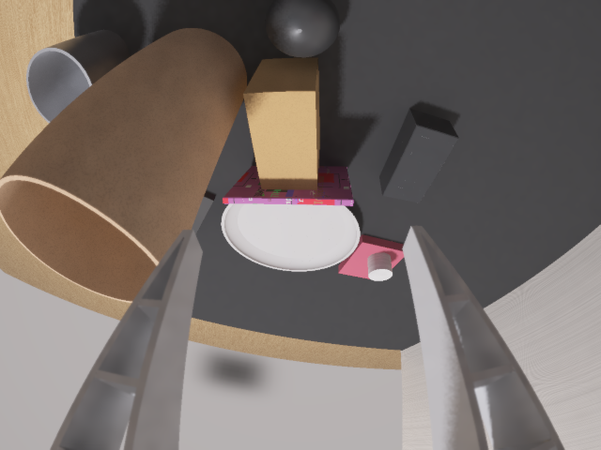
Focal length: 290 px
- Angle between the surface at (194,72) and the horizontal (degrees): 89°
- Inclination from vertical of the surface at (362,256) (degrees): 89°
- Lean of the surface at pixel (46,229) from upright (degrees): 0°
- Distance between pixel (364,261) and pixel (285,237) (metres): 0.13m
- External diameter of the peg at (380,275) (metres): 0.04m
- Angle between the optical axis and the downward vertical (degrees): 51°
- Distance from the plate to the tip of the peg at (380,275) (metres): 0.03m
